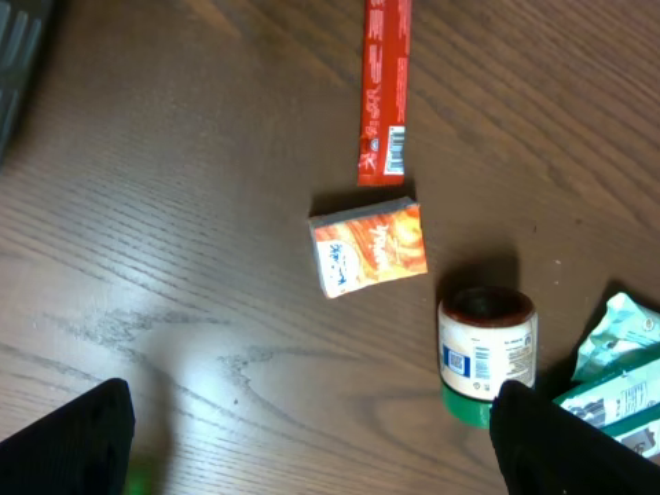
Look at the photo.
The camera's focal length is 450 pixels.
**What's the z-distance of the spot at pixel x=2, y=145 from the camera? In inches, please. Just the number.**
9.7

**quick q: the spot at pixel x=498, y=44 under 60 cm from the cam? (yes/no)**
yes

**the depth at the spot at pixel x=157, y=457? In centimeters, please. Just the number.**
34.3

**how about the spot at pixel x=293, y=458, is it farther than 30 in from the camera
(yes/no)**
no

